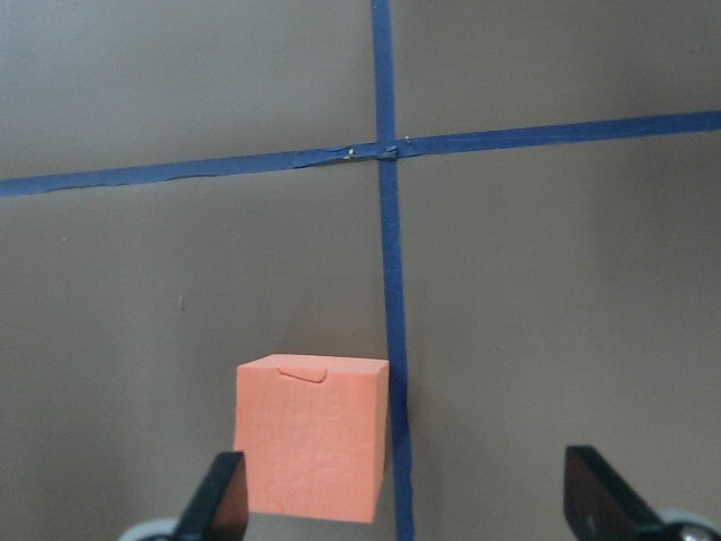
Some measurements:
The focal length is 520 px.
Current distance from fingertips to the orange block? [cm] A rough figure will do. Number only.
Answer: 6
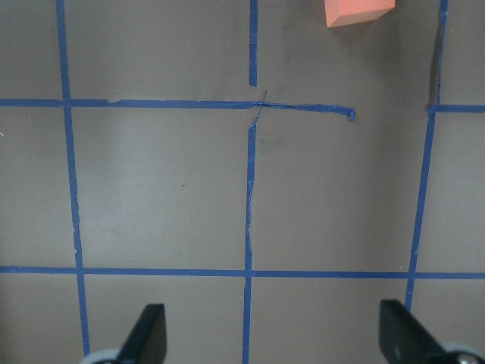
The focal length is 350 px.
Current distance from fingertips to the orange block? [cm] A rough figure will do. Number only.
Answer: 35
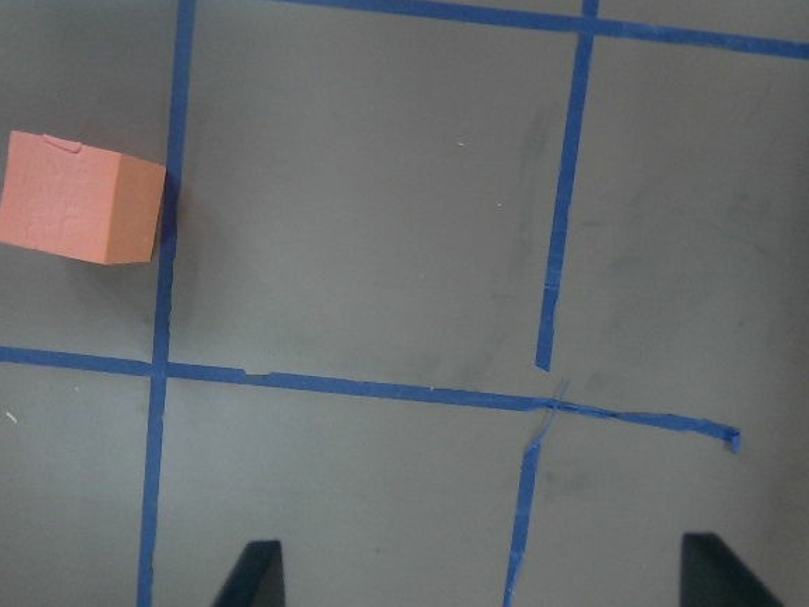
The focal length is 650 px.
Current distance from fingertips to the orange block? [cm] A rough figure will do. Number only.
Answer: 30
